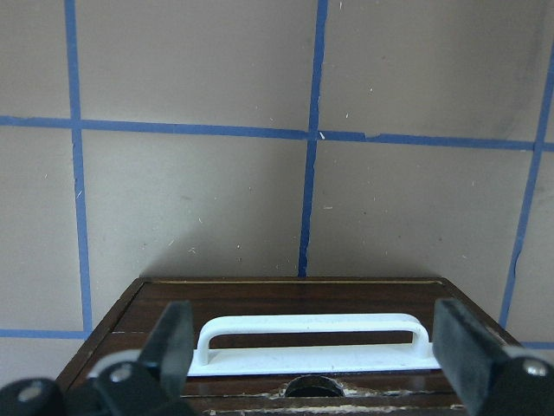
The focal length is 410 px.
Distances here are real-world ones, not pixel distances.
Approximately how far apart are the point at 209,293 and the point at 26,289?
0.210m

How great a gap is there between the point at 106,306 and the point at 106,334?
0.134 meters

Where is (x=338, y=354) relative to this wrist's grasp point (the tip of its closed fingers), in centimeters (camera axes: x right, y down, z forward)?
(3.0, 7.1, 14.3)

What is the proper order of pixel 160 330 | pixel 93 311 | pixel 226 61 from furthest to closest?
1. pixel 93 311
2. pixel 226 61
3. pixel 160 330

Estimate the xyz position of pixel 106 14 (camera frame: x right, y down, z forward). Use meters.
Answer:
(-0.170, -0.184, 0.385)

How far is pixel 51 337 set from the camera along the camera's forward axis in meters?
0.458

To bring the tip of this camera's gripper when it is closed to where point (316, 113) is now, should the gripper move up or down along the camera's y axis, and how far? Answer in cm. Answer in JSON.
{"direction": "up", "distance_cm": 13.4}

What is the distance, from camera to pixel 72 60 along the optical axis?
1.289 feet

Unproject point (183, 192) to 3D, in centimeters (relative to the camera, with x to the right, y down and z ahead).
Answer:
(-10.6, -1.5, 42.6)

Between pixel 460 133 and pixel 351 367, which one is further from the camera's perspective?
pixel 460 133

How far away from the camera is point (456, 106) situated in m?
0.418

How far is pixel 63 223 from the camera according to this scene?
42.9cm

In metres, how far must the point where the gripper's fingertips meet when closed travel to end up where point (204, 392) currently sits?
0.151

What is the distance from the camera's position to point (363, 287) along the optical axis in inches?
17.02

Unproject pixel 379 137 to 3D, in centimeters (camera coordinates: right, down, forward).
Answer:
(10.0, -7.2, 42.2)

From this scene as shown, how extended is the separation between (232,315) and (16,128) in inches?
11.28

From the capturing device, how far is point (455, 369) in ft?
0.405

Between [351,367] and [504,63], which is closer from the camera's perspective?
[351,367]

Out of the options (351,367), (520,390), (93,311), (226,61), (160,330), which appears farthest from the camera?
(93,311)

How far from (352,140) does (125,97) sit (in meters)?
0.233

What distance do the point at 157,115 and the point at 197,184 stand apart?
8.0 centimetres

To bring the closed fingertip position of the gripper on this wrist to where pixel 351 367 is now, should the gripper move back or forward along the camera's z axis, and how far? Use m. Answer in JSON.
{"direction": "forward", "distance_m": 0.128}

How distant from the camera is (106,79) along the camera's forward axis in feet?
1.306

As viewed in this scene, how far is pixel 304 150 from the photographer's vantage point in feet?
1.383

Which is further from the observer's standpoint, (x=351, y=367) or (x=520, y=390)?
(x=351, y=367)

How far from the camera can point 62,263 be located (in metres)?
0.439

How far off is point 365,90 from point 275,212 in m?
0.156
